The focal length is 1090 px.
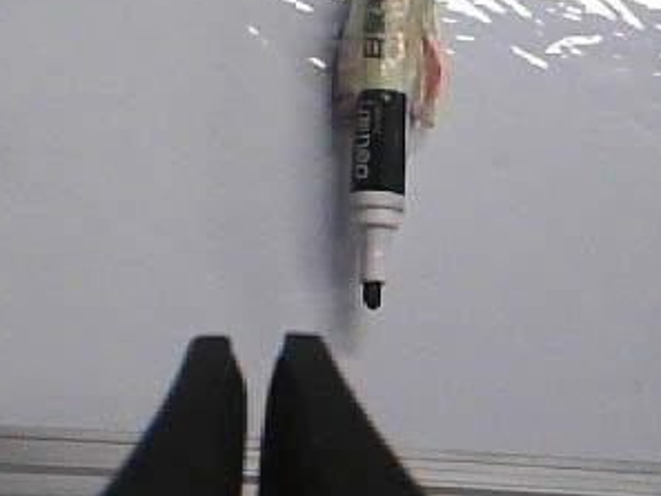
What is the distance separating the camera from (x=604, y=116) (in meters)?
0.326

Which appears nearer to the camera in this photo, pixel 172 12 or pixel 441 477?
pixel 441 477

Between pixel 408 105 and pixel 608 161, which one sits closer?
pixel 408 105

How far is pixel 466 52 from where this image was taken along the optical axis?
1.063 feet

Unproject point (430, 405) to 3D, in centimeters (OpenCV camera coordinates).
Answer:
(2.6, 4.1, 30.0)

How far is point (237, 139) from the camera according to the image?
0.308 meters

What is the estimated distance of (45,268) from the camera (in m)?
0.293

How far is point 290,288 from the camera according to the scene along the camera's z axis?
301mm

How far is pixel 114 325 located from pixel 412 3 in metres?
0.119

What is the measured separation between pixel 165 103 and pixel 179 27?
0.024m

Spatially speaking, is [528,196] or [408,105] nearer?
[408,105]

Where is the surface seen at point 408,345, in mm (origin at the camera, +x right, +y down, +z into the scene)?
(21, 26, 303)

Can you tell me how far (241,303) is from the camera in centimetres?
29.8

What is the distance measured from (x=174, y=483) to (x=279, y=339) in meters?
0.212

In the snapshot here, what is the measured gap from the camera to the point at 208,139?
1.007 feet

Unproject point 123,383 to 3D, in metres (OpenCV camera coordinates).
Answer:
(-0.054, 0.035, 0.289)

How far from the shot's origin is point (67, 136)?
30.1 centimetres

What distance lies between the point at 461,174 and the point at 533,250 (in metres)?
0.028

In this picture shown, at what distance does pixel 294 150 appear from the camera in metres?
0.310

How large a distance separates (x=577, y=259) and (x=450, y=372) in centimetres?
4.9
